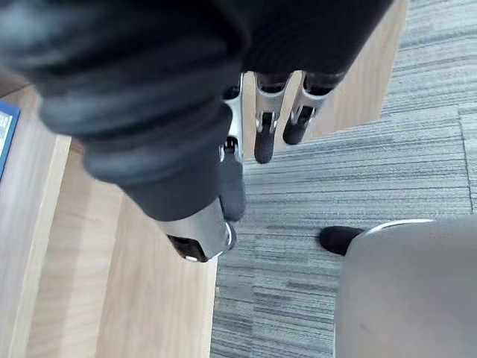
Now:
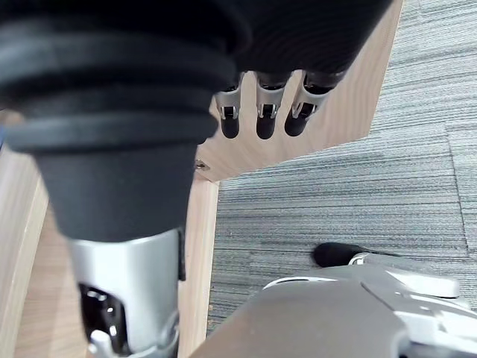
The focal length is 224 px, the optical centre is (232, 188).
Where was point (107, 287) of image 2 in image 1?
moved
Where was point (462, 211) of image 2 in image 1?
[471, 195]
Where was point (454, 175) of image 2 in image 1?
[464, 159]
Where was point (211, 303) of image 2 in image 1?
[218, 285]
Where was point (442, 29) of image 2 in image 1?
[458, 8]
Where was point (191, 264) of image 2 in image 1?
hidden
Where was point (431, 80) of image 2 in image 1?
[446, 62]
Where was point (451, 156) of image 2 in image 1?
[462, 140]
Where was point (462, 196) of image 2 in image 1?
[472, 180]
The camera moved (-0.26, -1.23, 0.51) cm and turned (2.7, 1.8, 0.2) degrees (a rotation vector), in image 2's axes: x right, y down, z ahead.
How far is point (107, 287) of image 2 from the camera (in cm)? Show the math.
In image 1: it moved, so can't triangulate
Estimated depth ≈ 6.4 cm
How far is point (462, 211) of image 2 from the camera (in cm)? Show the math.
In image 1: (471, 195)
Lens distortion: too large to triangulate
Estimated depth ≈ 47.4 cm
